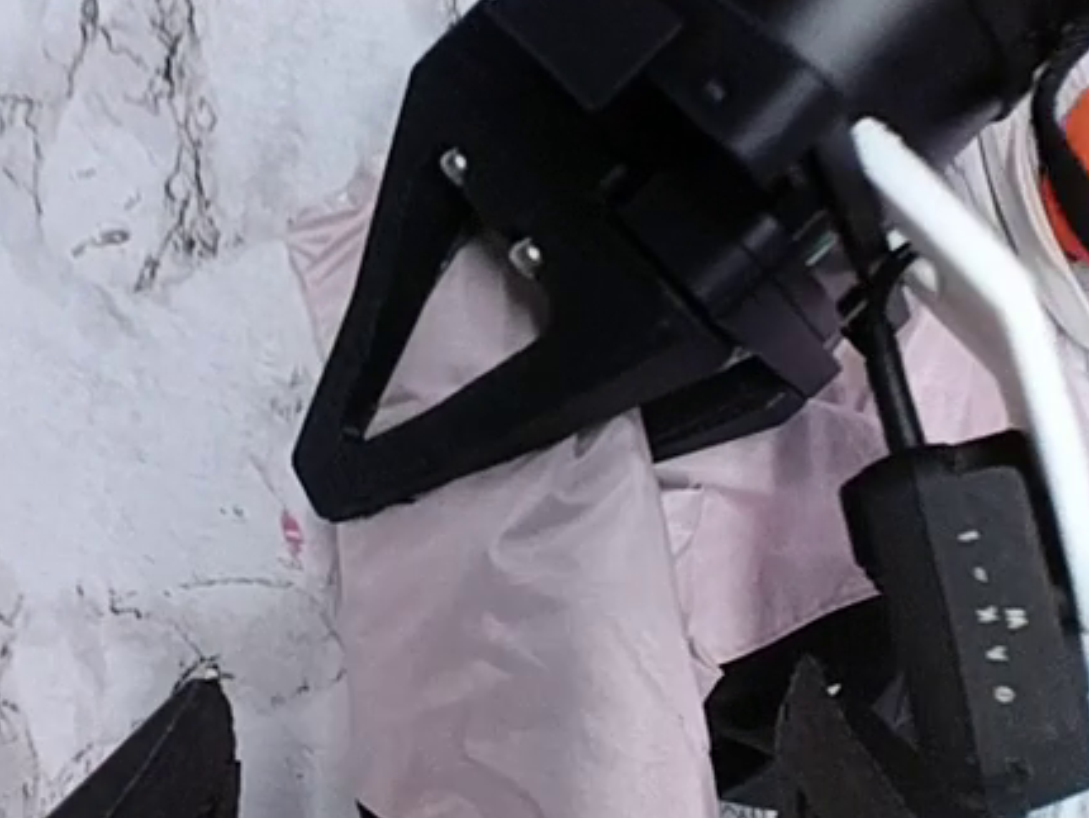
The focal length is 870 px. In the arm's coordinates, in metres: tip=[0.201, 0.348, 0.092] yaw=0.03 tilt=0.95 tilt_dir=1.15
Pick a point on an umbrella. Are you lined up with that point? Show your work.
Umbrella: pixel (520, 672)
Spot straight below the gripper: (291, 677)
Gap right in the image ~ 0.017 m
Gap up in the image ~ 0.005 m
Image right, in the arm's axes = (cos(yaw), sin(yaw)) = (cos(0.03), sin(0.03)) = (1.000, 0.030)
Image up, in the arm's axes = (-sin(yaw), cos(yaw)) = (-0.030, 1.000)
Move = gap right * image right + gap up * image up = 0.017 * (1.000, 0.030) + 0.005 * (-0.030, 1.000) = (0.017, 0.006) m
New position = tip + move = (0.201, 0.348) + (0.017, 0.006) = (0.218, 0.354) m
Length of the move = sqrt(0.017**2 + 0.006**2) = 0.018 m
Lined up (within 0.02 m)? 0.018 < 0.02, so yes
